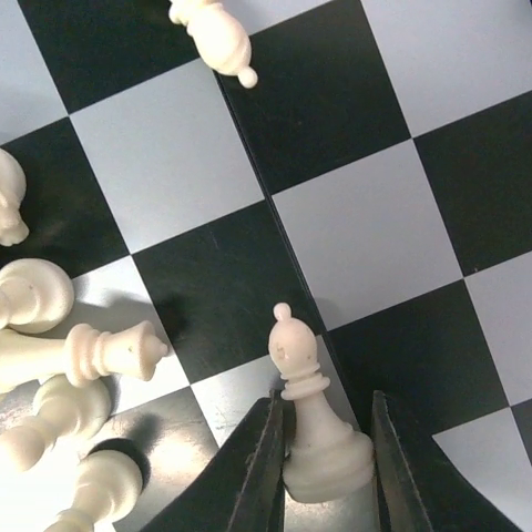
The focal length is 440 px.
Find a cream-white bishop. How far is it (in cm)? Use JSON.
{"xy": [314, 426], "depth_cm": 8.5}
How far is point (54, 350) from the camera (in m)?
0.085
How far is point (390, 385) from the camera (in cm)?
9.6
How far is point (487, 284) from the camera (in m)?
0.093
